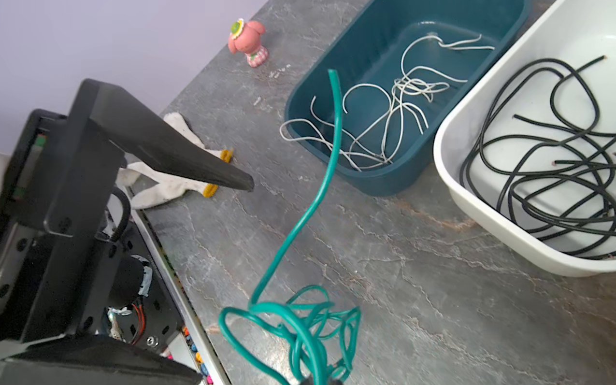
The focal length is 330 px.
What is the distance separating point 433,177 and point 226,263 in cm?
25.4

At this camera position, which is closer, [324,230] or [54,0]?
[324,230]

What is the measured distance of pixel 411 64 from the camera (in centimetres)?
40.2

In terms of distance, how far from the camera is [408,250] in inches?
12.19

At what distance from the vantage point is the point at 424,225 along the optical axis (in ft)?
1.03

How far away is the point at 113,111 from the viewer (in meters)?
0.16

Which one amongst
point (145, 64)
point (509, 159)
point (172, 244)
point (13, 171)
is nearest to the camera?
point (13, 171)

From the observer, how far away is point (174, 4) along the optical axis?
57.3 centimetres

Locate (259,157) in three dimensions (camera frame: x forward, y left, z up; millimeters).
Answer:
(447, 64, 43)

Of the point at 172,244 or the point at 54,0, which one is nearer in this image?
the point at 172,244

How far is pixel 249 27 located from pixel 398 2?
0.718 ft

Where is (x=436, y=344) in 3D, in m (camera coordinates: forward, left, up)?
(0.265, -0.110, -0.121)

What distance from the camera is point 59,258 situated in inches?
6.45

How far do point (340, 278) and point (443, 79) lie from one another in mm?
241

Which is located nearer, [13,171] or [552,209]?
[13,171]

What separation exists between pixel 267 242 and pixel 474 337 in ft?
0.75

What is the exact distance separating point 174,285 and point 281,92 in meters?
0.29

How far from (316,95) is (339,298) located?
220 millimetres

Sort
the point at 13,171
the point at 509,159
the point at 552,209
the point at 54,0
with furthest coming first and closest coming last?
the point at 54,0
the point at 509,159
the point at 552,209
the point at 13,171

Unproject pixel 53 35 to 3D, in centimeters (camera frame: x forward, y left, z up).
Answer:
(50.3, 37.2, 21.3)

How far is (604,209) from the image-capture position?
0.25m

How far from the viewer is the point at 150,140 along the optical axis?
0.17 m

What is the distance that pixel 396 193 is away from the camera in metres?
0.34
